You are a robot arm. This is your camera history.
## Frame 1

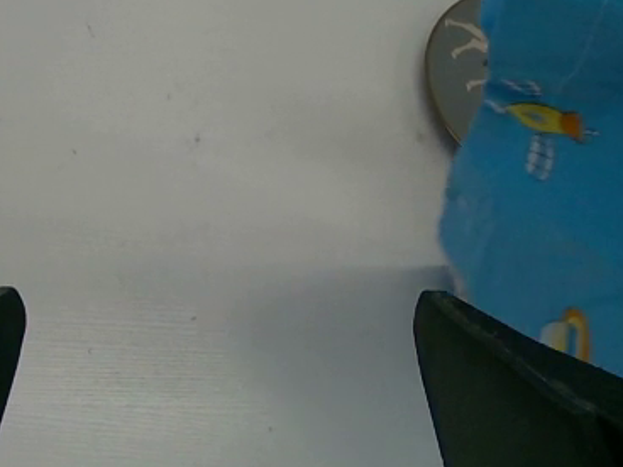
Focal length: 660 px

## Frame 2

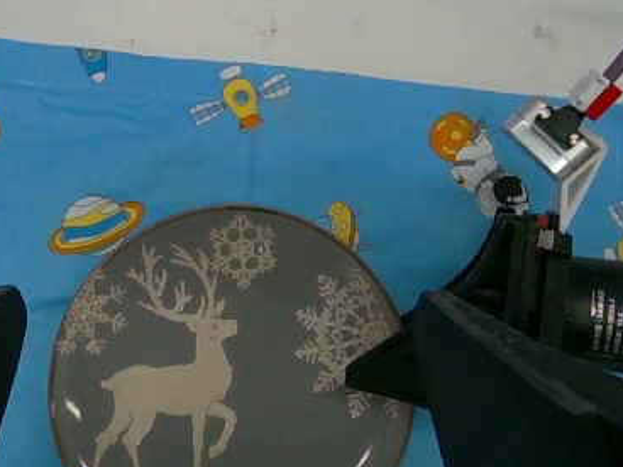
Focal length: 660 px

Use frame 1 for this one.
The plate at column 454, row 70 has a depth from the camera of 59.5 cm.
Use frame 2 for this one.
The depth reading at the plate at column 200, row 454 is 38.2 cm.
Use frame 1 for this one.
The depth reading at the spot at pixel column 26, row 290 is 44.0 cm.
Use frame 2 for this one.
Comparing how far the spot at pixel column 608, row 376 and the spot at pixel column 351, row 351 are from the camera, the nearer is the spot at pixel column 608, row 376.
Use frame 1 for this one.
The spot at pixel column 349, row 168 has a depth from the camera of 54.5 cm.
